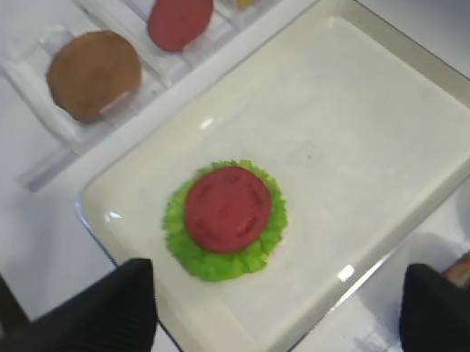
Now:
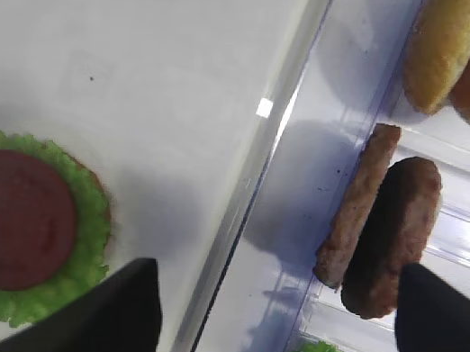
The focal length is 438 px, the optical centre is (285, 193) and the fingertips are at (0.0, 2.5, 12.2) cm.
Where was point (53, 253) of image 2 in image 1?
[241, 240]
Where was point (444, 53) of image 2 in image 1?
out of view
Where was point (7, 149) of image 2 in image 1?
[251, 170]
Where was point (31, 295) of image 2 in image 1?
[212, 261]
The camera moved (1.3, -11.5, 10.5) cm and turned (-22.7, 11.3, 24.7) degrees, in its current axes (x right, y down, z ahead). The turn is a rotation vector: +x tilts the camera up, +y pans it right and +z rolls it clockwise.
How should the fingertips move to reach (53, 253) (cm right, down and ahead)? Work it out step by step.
In image 1: (241, 240)
Lens distortion: small
With the camera's turn undone = (241, 240) rotated by (22.7, -11.3, -24.7) degrees = (137, 101)
Parallax in y = 101 - 253 = -152 px
Pixels from centre = 101 - 193 = -92 px
Depth = (focal length · move down - pixels from centre · move ahead) / parallax = (438 · (-11.5) - (-92) · 10.5) / (-152) = (-5037 - (-966)) / (-152) = -4071 / (-152) = 26.8 cm
Right of the camera ≈ -14.0 cm
Down from the camera ≈ 3.6 cm
Offset = (right, down, depth) - fingertips = (-14.0, 3.6, 26.8) - (0.0, 2.5, 12.2) = (-14.0, 1.1, 14.6) cm
Would the fingertips close on that exact spot? no
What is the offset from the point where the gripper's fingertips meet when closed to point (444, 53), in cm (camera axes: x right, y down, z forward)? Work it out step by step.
In image 1: out of view, so can't triangulate
Depth by eye ≈ 20.1 cm
Right of the camera = (x - centre x) · depth / focal length = (444 - 285) · 20.1 / 438 = 7.3 cm
Down from the camera = (y - centre y) · depth / focal length = (53 - 193) · 20.1 / 438 = -6.4 cm
Offset = (right, down, depth) - fingertips = (7.3, -6.4, 20.1) - (0.0, 2.5, 12.2) = (7.3, -8.9, 7.9) cm
Would the fingertips close on that exact spot? no
